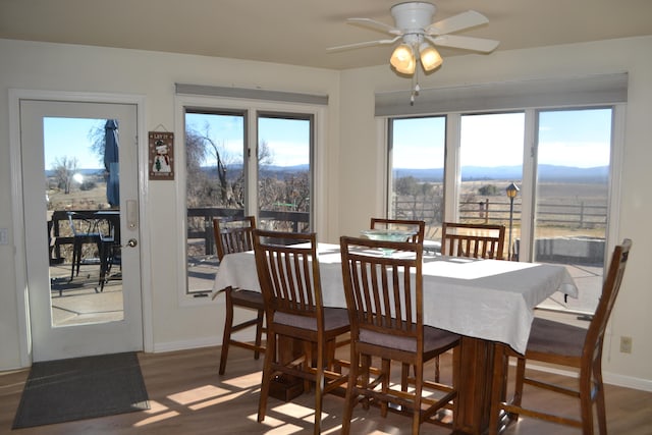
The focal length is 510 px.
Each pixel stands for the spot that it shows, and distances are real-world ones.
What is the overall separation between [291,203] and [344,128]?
33.2 inches

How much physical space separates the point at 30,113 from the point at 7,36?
53cm

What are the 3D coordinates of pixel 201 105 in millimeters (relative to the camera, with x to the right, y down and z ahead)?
(-1014, -911, 4176)

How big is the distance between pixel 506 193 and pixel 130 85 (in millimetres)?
3016

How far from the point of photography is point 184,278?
421 cm

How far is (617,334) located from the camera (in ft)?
11.7

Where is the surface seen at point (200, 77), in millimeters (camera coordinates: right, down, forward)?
(-1016, -1127, 4148)

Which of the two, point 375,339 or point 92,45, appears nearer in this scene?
point 375,339

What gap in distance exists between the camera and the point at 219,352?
412cm

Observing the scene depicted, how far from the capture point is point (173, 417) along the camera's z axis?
3002 millimetres

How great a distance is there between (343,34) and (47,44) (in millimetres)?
2138

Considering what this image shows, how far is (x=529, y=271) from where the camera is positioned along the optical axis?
9.16 ft

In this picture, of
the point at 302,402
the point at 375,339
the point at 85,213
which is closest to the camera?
the point at 375,339

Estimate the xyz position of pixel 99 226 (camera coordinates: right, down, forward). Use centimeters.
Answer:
(-175, 7, 396)

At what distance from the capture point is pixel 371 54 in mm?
4027

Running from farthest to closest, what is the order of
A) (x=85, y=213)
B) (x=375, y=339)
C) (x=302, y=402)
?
1. (x=85, y=213)
2. (x=302, y=402)
3. (x=375, y=339)

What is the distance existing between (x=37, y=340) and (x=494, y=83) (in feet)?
12.9

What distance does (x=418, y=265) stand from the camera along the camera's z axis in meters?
2.29

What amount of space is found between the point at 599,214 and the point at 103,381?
365cm

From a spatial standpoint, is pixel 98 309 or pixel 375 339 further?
pixel 98 309

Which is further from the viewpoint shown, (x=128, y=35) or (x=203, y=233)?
(x=203, y=233)

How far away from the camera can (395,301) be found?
244 centimetres

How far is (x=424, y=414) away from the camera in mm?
2475
